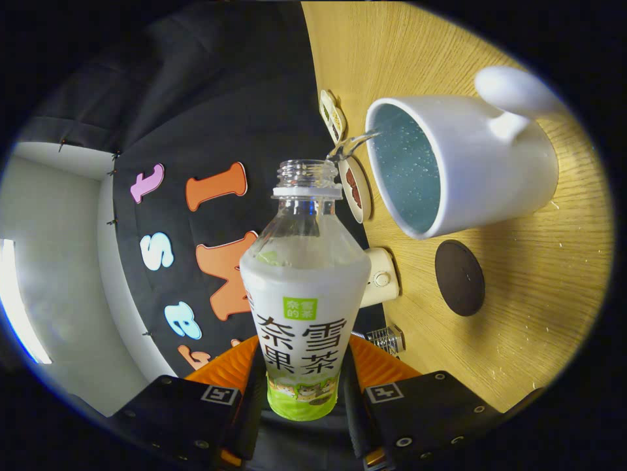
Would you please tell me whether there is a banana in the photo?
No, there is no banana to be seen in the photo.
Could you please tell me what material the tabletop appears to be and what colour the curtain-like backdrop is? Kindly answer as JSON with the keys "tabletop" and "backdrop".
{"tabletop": "wood", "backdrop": "black"}
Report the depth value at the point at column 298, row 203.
8.7 cm
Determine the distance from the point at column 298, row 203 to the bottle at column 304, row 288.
3.9 cm
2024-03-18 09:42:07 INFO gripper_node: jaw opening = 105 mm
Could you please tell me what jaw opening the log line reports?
105 mm
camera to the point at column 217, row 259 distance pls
77.7 cm
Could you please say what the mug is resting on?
The mug is resting on the wooden tabletop.
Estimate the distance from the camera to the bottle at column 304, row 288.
7.4 cm
